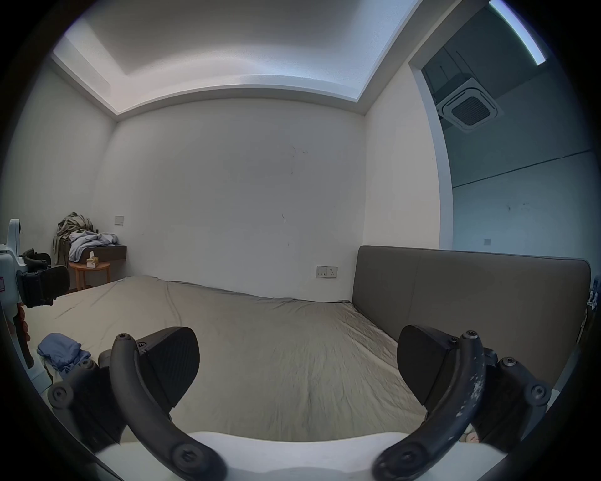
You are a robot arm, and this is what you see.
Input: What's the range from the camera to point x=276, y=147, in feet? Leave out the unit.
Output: 4.6
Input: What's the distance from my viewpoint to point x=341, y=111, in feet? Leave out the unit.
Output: 4.8
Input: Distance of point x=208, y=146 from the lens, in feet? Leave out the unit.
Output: 4.4
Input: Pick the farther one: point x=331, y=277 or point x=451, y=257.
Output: point x=331, y=277
